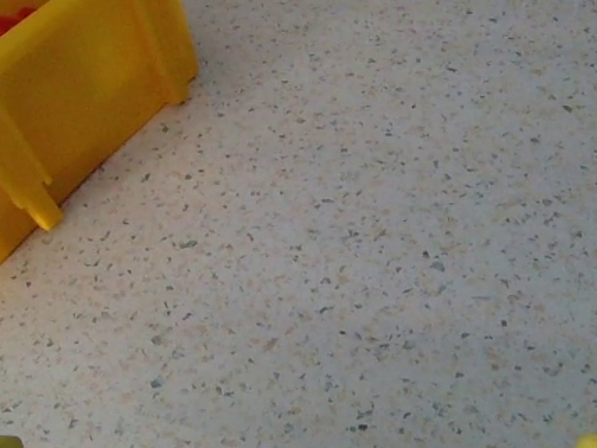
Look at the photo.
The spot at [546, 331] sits 0.19 metres from the camera.
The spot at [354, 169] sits 0.24 metres from the camera.
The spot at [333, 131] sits 0.26 metres from the camera.
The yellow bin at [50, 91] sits 0.21 metres from the camera.
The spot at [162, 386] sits 0.19 metres from the camera.
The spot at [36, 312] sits 0.22 metres from the camera.
